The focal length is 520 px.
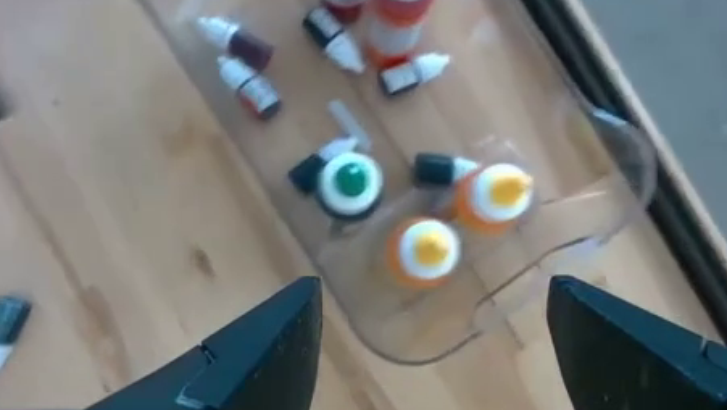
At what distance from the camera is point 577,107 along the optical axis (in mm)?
365

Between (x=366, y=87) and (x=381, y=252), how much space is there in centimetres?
11.1

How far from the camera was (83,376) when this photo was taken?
1.034 ft

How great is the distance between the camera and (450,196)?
33.0 cm

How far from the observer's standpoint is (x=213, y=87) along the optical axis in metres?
0.347

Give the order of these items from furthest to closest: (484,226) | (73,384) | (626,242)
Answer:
(626,242), (73,384), (484,226)

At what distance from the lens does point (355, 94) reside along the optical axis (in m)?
0.354

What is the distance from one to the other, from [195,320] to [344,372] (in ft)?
0.315

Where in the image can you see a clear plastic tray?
[561, 252]

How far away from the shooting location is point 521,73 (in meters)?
0.366

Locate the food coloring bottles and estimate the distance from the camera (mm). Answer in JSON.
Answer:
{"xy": [352, 181], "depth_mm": 240}

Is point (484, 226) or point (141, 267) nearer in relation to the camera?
point (484, 226)

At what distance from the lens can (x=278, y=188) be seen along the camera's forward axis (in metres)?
0.341

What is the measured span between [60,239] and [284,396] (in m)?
0.299

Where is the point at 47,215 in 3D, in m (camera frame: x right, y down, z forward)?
(-0.190, 0.006, 0.327)

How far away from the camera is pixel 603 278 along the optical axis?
349mm

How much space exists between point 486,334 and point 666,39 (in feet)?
4.423

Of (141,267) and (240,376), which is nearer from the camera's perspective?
(240,376)

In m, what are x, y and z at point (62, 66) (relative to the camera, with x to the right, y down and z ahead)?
(-0.188, -0.086, 0.342)
